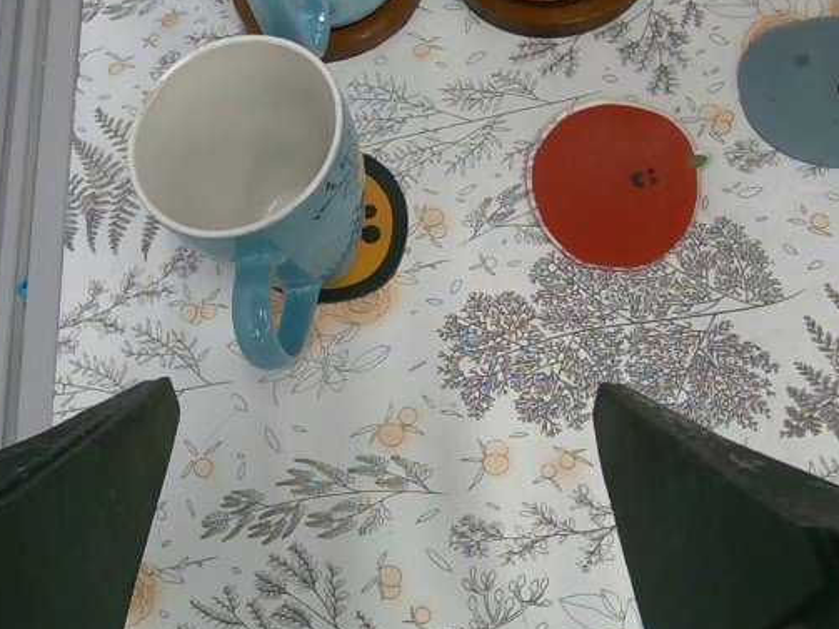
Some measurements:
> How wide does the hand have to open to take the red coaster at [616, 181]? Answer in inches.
about 3.0 inches
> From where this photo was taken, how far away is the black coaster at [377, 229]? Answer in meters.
about 0.353 meters
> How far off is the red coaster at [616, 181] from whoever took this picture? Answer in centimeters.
about 34.1 centimeters
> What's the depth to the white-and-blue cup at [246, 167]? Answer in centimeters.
about 31.8 centimeters
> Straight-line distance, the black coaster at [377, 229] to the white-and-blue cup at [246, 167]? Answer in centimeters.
about 7.1 centimeters
